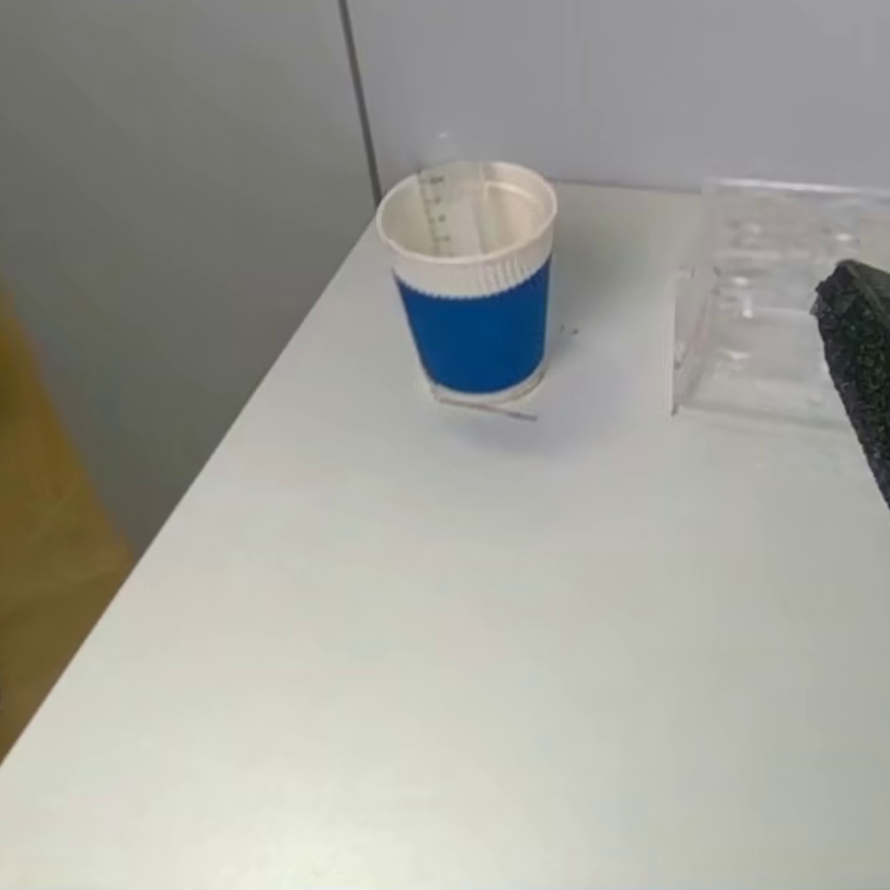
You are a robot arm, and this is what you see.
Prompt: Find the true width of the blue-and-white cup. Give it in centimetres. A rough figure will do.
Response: 7

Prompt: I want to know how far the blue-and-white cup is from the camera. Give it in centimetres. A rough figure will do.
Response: 46

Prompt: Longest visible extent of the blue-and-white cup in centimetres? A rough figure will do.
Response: 11

